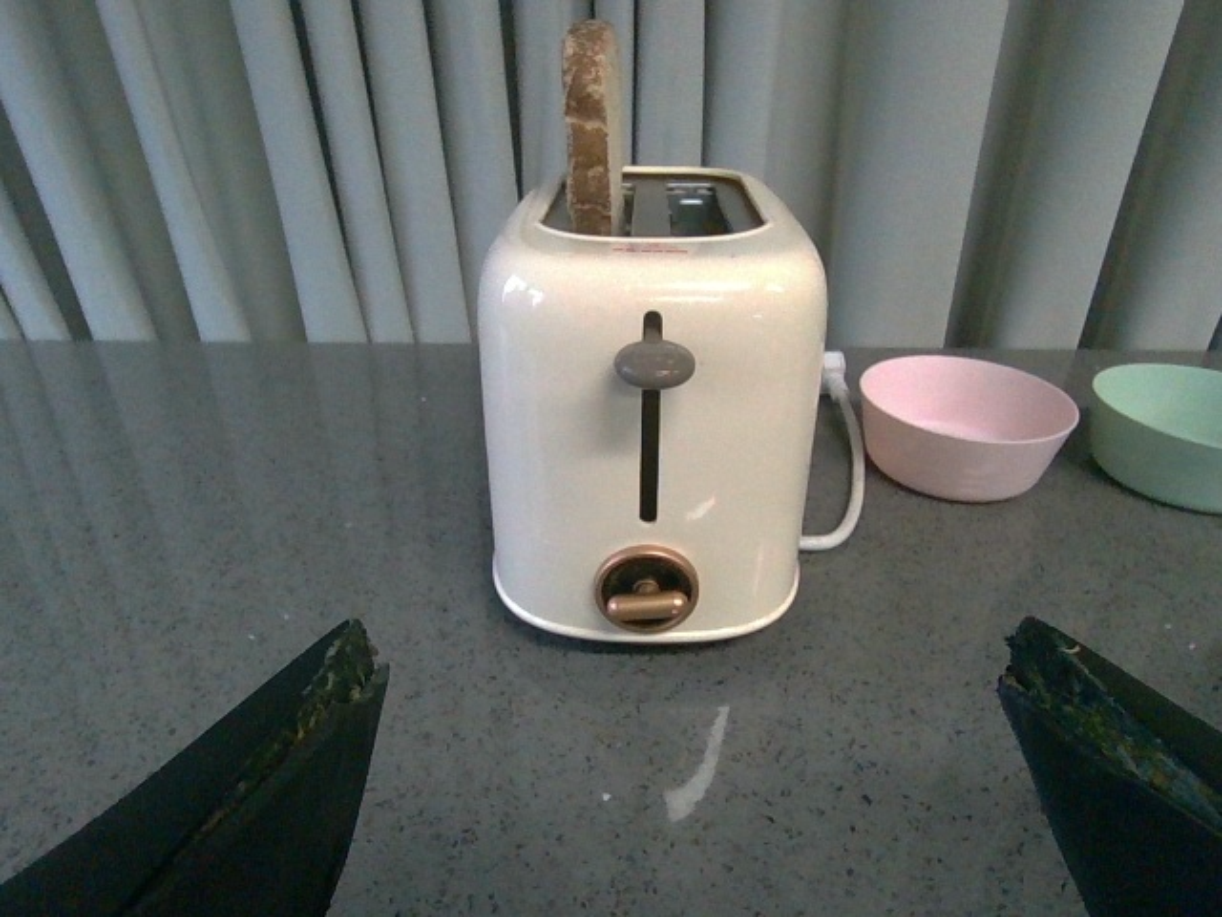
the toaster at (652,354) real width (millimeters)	117
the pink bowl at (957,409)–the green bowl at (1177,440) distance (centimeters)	12.1
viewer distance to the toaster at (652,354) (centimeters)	22.3
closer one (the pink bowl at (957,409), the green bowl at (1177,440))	green bowl
